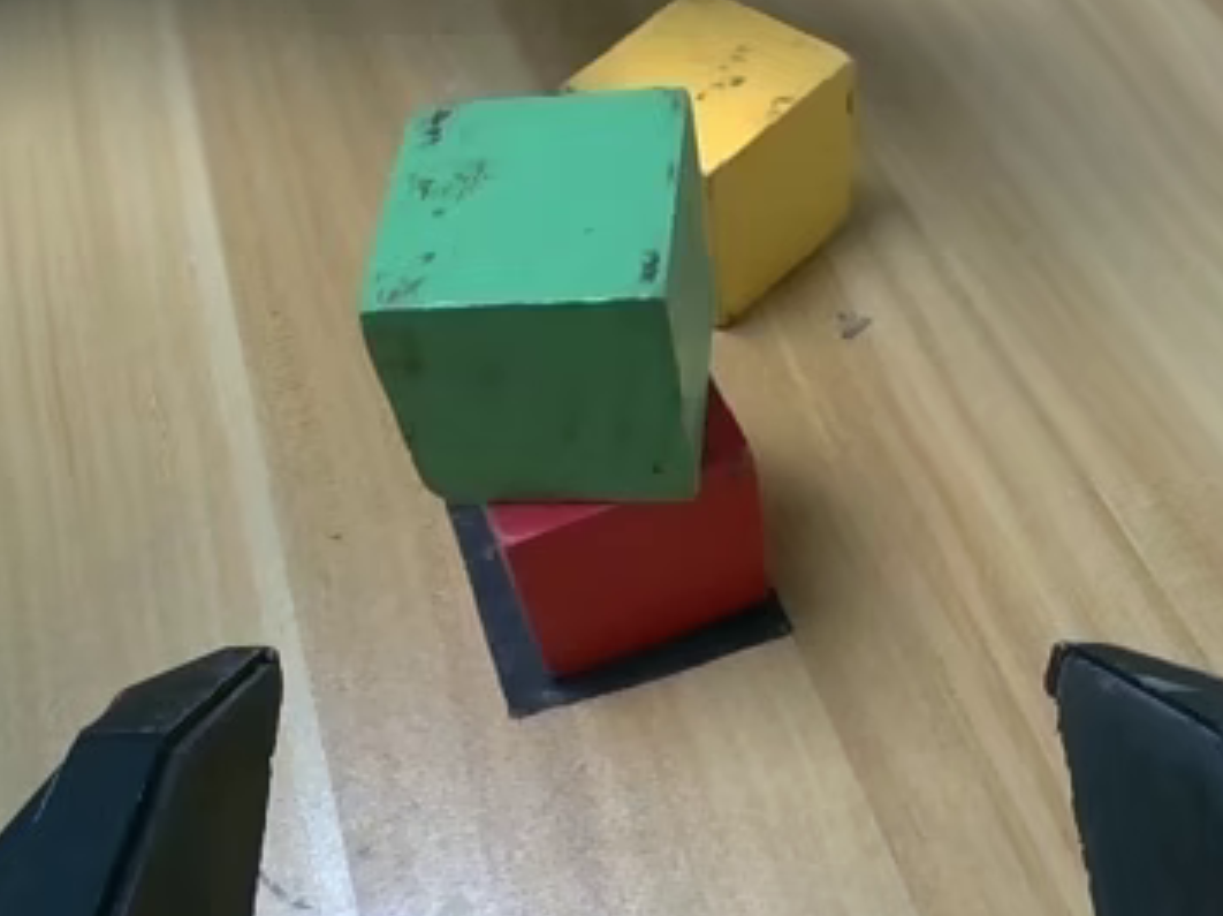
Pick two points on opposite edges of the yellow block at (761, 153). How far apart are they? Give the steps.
Physical span ≈ 5.4 cm
Edge pixels: (668, 6), (820, 245)
Span in pixels = sqrt((820 - 668)^2 + (245 - 6)^2) = 283 px
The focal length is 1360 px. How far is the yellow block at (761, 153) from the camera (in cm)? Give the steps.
Depth = focal length * physical span / span in pixels = 1360 * 5.4 / 283 = 26.0 cm
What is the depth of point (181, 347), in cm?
28.5
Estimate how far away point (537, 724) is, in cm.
22.3
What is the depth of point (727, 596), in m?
0.223
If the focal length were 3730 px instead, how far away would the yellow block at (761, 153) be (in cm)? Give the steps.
Depth = focal length * physical span / span in pixels = 3730 * 5.4 / 283 = 71.2 cm
